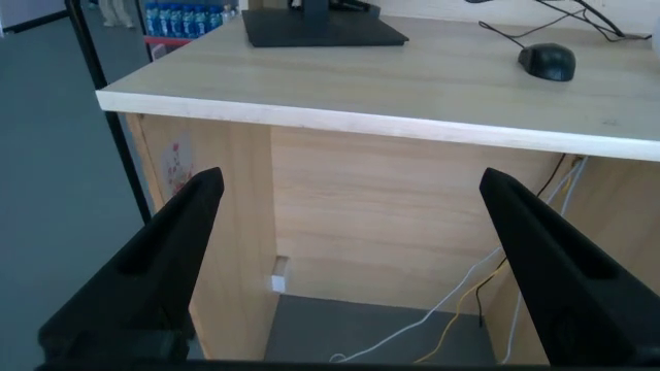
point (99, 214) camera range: 145.8 centimetres
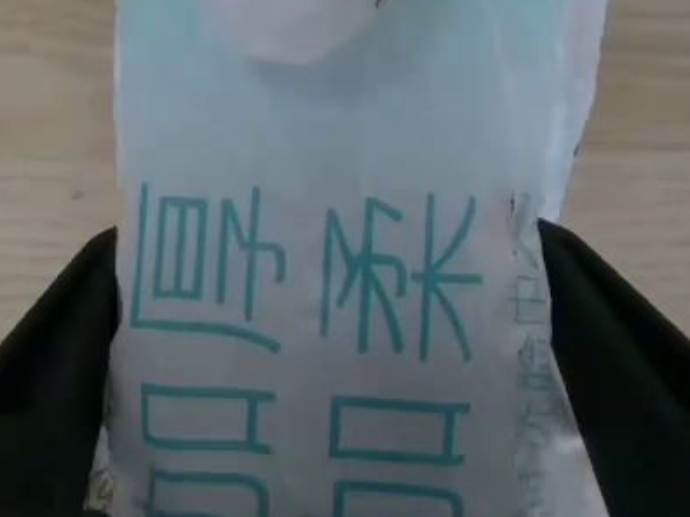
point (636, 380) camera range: 8.9 centimetres
